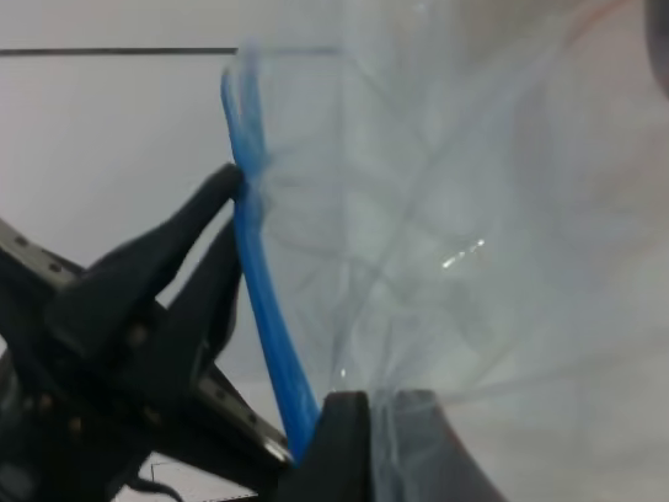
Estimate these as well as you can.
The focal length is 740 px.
the surface at column 16, row 203 z distance from camera (mm): 871
Distance (the surface at column 38, row 38, the surface at column 16, row 203) (mm): 191
the surface at column 198, row 71 distance to camera (mm): 833
